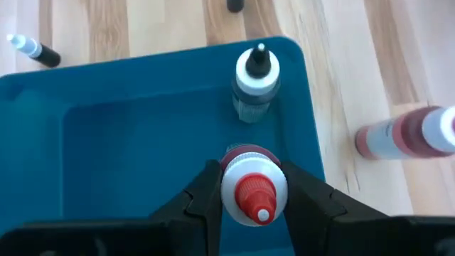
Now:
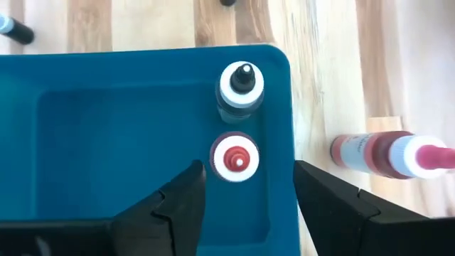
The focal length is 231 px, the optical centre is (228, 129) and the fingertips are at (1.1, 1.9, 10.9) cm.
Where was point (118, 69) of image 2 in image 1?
[136, 76]
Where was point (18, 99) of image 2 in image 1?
[47, 114]
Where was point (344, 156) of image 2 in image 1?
[371, 145]
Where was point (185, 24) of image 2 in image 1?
[197, 33]
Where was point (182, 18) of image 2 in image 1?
[194, 27]
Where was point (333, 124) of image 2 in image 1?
[354, 115]
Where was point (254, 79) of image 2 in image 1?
[270, 61]
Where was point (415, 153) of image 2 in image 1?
[451, 125]
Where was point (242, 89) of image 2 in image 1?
[258, 72]
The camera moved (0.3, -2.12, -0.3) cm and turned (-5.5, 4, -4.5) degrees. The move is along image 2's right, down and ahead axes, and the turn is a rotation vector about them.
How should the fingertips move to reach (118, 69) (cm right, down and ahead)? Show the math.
Match in image 1: (136, 76)
Lens distortion: small
Without the rotation = (136, 76) rotated by (5.5, -4, 4.5) degrees = (119, 42)
Parallax in y = 42 − 69 = -27 px
Pixels from centre = 42 − 129 = -87 px
Depth = (focal length × move down − pixels from centre × move ahead) ÷ parallax = (231 × (-2.12) − (-87) × (-0.3)) ÷ (-27) = (-489.72 − 26.1) ÷ (-27) = -515.82 ÷ (-27) = 19.1 cm
Right of the camera = (x − centre x) × depth ÷ focal length = (118 − 228) × 19.1 ÷ 231 = -9.1 cm
Down from the camera = (y − centre y) × depth ÷ focal length = (69 − 129) × 19.1 ÷ 231 = -5.0 cm
Offset = (right, down, depth) − fingertips = (-9.1, -5.0, 19.1) − (1.1, 1.9, 10.9) = (-10.2, -6.9, 8.2) cm
Would the fingertips close on that exact spot? no
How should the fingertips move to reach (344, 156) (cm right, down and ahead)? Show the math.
Match in image 1: (371, 145)
Lens distortion: small
Without the rotation = (371, 145) rotated by (5.5, -4, 4.5) degrees = (348, 133)
Parallax in y = 133 − 156 = -23 px
Pixels from centre = 133 − 129 = 4 px
Depth = (focal length × move down − pixels from centre × move ahead) ÷ parallax = (231 × (-2.12) − 4 × (-0.3)) ÷ (-23) = (-489.72 − (-1.2)) ÷ (-23) = -488.52 ÷ (-23) = 21.2 cm
Right of the camera = (x − centre x) × depth ÷ focal length = (344 − 228) × 21.2 ÷ 231 = 10.6 cm
Down from the camera = (y − centre y) × depth ÷ focal length = (156 − 129) × 21.2 ÷ 231 = 2.5 cm
Offset = (right, down, depth) − fingertips = (10.6, 2.5, 21.2) − (1.1, 1.9, 10.9) = (9.5, 0.6, 10.3) cm
Would the fingertips close on that exact spot? no
